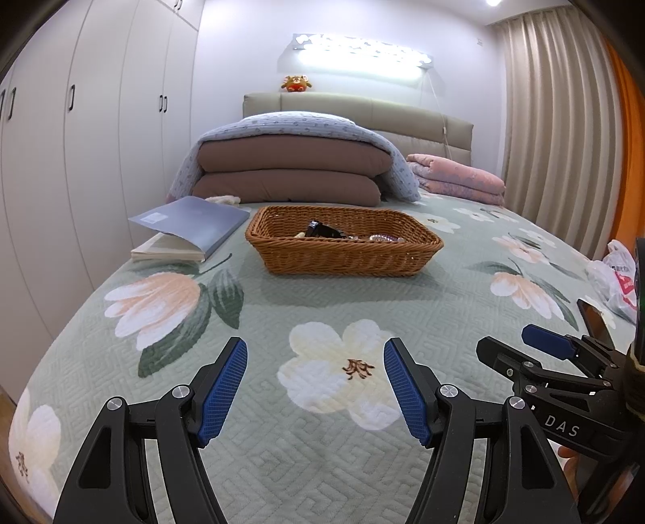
What's the depth to the wicker basket seen at column 343, row 258 (m)? Answer in a sentence.
=> Relative to the camera, the wicker basket seen at column 343, row 258 sits at a depth of 0.332 meters.
Distance of the wicker basket seen at column 343, row 258 relative to the pink blanket seen at column 457, row 179 (m)? Answer in a sentence.
=> Going straight from the pink blanket seen at column 457, row 179 to the wicker basket seen at column 343, row 258 covers 1.280 meters.
Distance of point column 153, row 301 from the lens (m)? Answer in a sentence.
=> The camera is separated from point column 153, row 301 by 0.276 meters.
What's the depth to point column 248, row 79 (m)? Answer in a sentence.
=> Point column 248, row 79 lies at roughly 1.463 meters from the camera.
Measure the green floral bedspread seen at column 331, row 464 to the blue book seen at column 190, row 226, straight line. (Unit: m) Answer in a sentence.
=> The real-world distance between the green floral bedspread seen at column 331, row 464 and the blue book seen at column 190, row 226 is approximately 0.432 meters.
